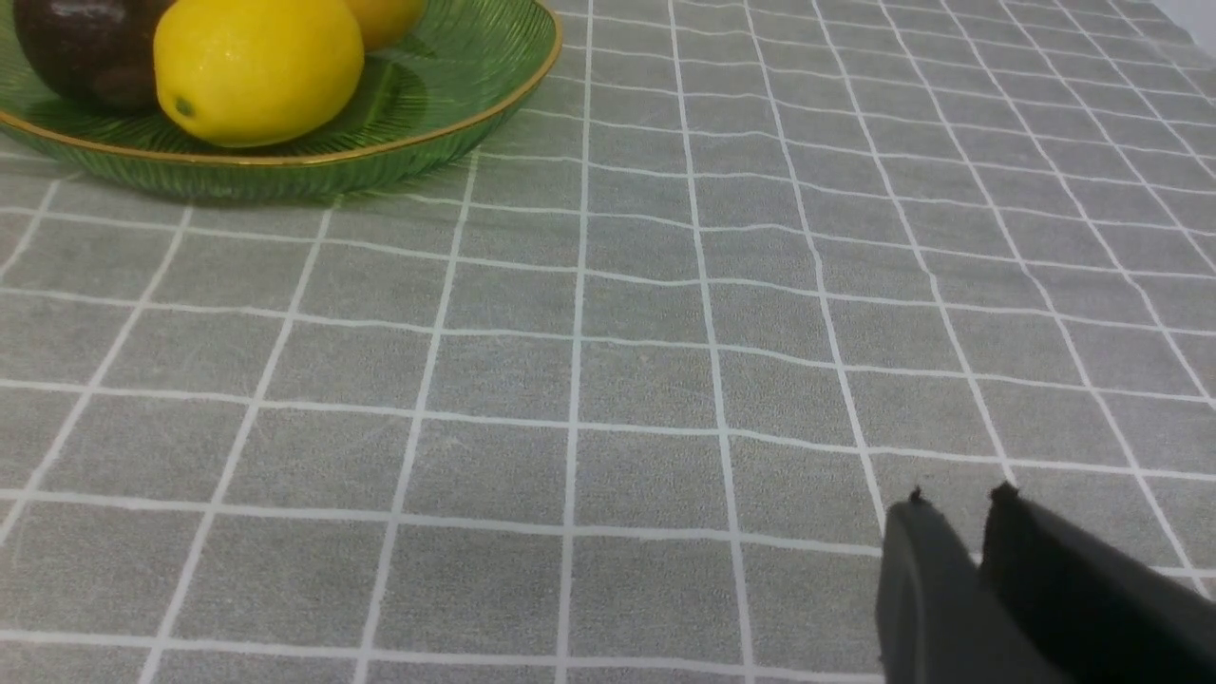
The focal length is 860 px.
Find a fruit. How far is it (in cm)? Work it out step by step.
Position in the image: (259, 60)
Endpoints: (156, 74), (360, 74)
Span in pixels = 360 − 156 = 204 px
Physical span ≈ 7.6 cm
Depth = focal length × physical span / span in pixels = 860 × 7.6 / 204 = 32.0 cm
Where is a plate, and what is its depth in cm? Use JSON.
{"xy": [449, 82], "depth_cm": 42.0}
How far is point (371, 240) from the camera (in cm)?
32.5
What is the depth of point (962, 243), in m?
0.384
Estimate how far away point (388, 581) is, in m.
0.224
